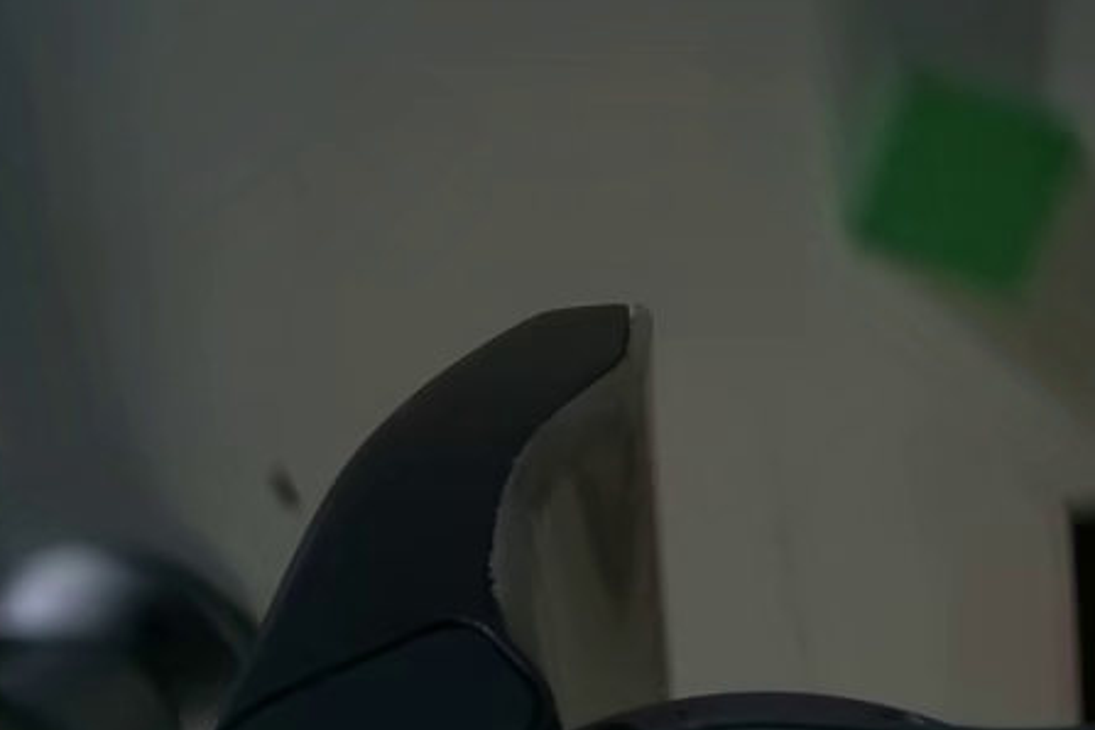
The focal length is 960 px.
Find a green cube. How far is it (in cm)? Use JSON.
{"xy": [968, 184], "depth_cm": 24.2}
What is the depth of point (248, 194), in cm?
27.7
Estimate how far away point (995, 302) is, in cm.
24.9
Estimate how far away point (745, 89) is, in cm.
24.5
